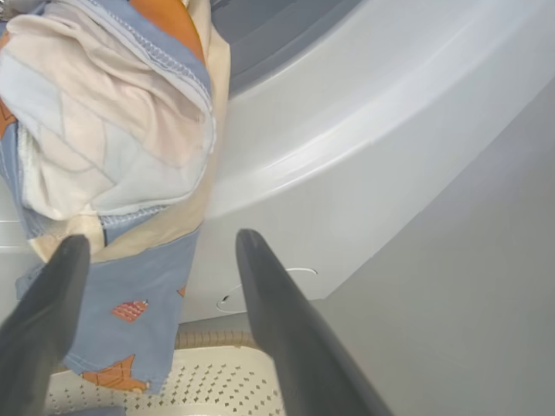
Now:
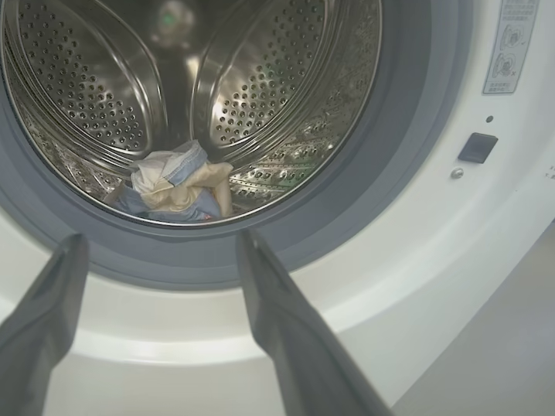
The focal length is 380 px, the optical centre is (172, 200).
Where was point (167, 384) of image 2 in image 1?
hidden
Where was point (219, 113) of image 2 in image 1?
out of view
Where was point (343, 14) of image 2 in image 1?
out of view
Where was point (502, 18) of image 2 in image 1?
out of view
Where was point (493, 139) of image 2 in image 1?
out of view
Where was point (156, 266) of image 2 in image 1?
hidden
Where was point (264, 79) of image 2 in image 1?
out of view
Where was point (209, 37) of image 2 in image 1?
out of view
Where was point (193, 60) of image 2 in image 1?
out of view
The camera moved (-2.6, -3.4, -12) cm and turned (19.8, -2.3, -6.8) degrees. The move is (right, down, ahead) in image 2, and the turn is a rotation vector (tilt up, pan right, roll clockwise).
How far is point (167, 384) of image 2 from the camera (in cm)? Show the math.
Match in image 1: hidden, so can't triangulate
Depth ~ 40.7 cm
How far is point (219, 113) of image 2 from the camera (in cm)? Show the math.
Match in image 1: out of view, so can't triangulate
Depth ~ 63.5 cm
